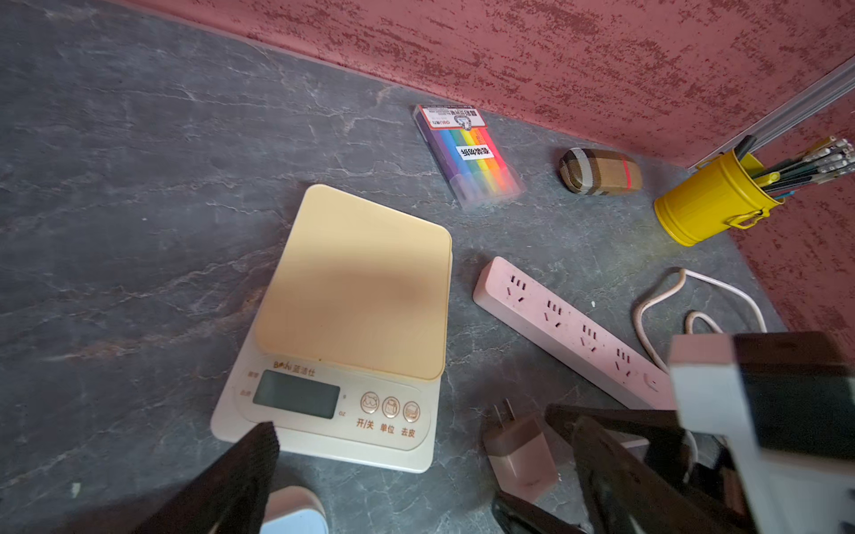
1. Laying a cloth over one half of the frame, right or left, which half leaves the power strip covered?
right
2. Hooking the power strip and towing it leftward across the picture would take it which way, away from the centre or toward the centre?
toward the centre
